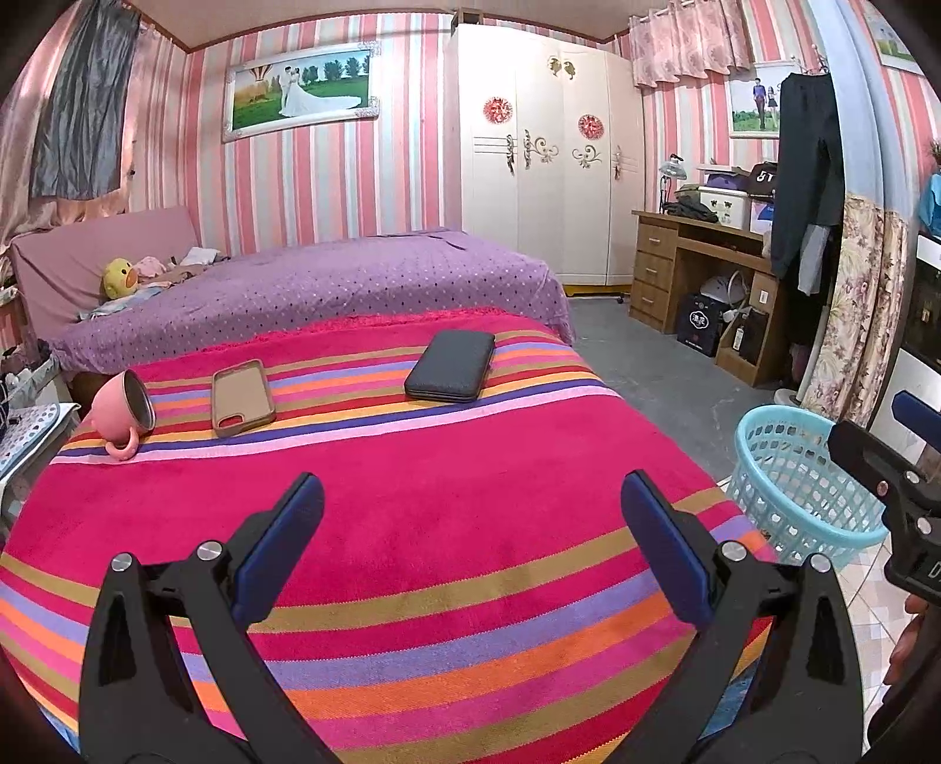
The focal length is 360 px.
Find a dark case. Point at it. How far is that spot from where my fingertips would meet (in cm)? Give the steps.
Where the fingertips would meet: at (469, 468), depth: about 13.1 cm
Dark case: at (449, 372), depth: about 39.3 cm
Forward = object depth - fingertip depth = 39.3 - 13.1 = 26.2 cm
Right of the fingertips: about -2.2 cm
Down from the fingertips: about -3.6 cm
Total distance = sqrt(forward^2 + right^2 + down^2) = sqrt(26.2^2 + (-2.2)^2 + (-3.6)^2) = 26.5 cm
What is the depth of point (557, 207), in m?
2.422
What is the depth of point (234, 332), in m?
0.949
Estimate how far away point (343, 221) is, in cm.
263.9
